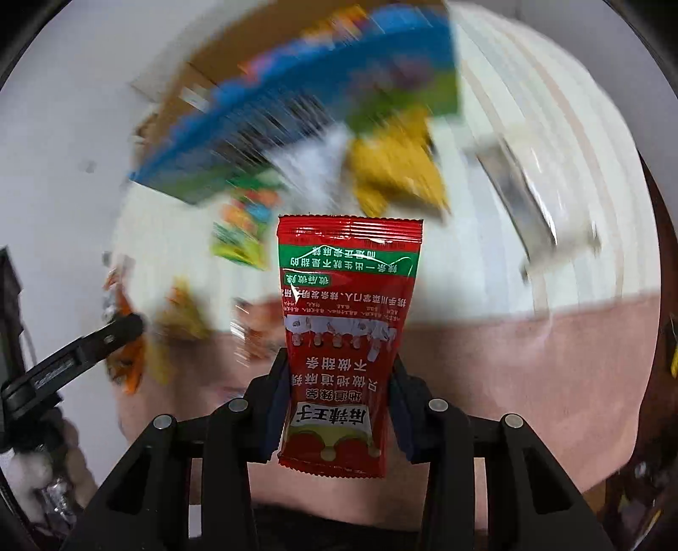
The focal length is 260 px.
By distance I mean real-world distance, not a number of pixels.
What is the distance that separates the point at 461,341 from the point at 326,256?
0.492 feet

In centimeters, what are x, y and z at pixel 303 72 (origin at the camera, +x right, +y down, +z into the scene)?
(-2.4, -15.4, 13.7)

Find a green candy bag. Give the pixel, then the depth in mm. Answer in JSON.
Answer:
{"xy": [242, 229], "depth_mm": 278}

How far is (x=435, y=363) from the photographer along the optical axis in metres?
0.190

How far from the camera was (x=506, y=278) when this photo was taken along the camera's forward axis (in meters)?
0.168

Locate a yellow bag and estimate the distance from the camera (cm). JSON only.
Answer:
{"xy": [398, 178], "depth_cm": 18.1}

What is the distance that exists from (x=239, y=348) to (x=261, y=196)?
171 mm

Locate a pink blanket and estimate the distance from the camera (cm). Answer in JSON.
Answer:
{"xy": [530, 360], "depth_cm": 15.5}

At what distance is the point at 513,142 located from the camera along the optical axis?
163mm

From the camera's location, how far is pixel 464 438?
0.182 feet

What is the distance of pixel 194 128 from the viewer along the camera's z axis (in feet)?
0.567

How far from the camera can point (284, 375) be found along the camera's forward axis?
0.299ft

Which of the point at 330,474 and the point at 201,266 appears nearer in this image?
the point at 330,474

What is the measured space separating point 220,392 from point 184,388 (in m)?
0.086

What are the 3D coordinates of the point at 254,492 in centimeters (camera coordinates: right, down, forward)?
(-11.5, 28.4, 26.8)

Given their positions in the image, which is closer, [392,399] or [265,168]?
[392,399]

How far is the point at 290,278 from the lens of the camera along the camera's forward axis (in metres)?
0.085

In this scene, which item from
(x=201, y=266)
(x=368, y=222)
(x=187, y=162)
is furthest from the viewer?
(x=201, y=266)

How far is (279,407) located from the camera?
0.265ft

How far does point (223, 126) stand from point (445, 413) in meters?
0.249

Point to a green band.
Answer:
[347,261]

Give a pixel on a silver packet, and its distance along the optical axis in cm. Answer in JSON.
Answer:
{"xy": [530, 199], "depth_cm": 15.8}
